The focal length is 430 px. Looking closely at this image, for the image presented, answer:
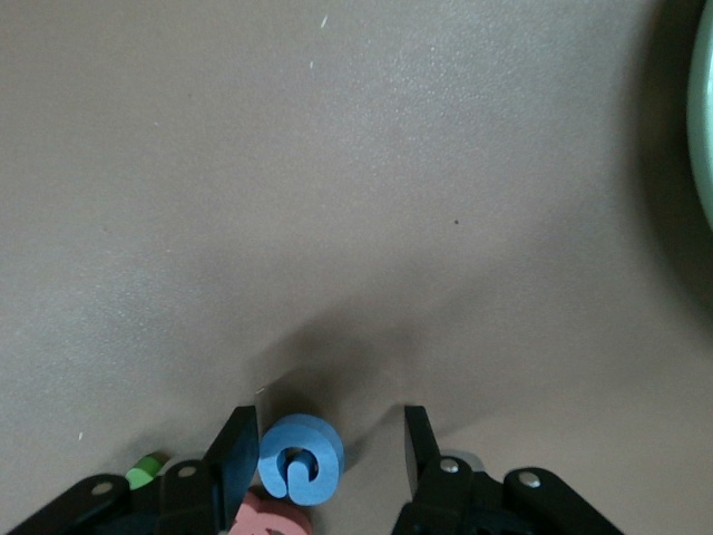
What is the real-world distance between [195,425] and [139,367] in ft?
0.10

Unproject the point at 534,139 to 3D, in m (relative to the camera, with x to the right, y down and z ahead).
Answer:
(0.061, -0.045, 0.149)

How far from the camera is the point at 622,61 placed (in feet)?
0.48

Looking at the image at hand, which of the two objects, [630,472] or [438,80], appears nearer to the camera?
[438,80]

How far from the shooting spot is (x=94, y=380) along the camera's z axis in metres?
0.16

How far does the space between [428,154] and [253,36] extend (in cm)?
7.1

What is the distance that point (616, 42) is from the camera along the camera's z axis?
0.474 feet

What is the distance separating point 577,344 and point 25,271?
202mm

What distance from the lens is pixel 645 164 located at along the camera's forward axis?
5.88 inches

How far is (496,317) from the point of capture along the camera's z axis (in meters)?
0.16

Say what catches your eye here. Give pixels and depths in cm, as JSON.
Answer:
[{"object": "light blue foam letter", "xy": [298, 457], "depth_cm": 15.5}, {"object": "pink letter", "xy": [267, 518], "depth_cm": 16.0}]

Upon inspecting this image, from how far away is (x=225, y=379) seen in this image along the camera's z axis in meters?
0.16

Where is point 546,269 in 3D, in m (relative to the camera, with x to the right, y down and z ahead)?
(0.068, 0.000, 0.155)

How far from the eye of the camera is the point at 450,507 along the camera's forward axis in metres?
0.09

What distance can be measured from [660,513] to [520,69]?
0.18 meters

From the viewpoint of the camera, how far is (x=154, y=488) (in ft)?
0.37

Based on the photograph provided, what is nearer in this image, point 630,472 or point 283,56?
point 283,56
